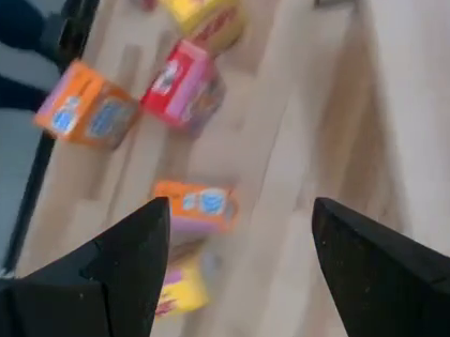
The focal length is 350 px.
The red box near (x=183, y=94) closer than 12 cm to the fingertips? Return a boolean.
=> False
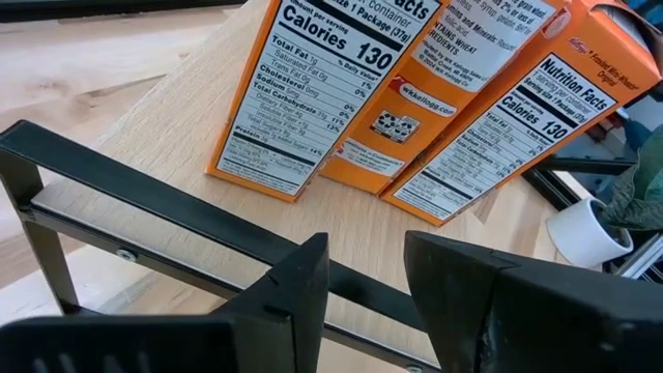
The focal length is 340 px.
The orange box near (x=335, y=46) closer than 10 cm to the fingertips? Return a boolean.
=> True
